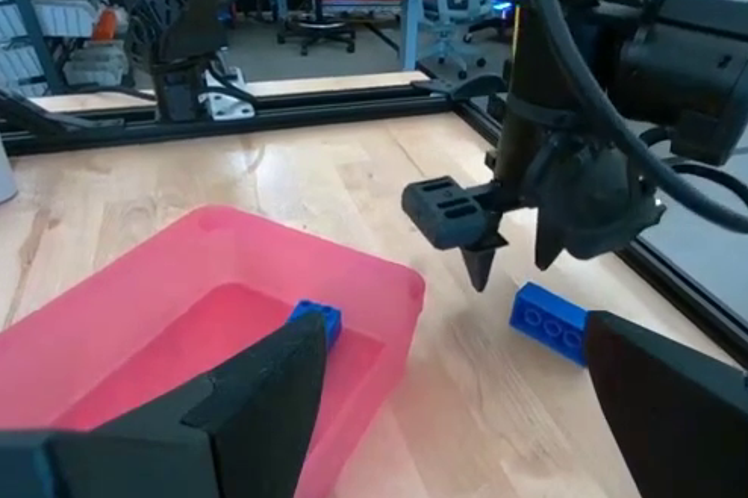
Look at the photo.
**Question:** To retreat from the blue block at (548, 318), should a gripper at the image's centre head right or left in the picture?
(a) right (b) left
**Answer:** b

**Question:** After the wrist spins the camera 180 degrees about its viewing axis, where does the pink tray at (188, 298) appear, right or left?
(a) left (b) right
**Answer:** b

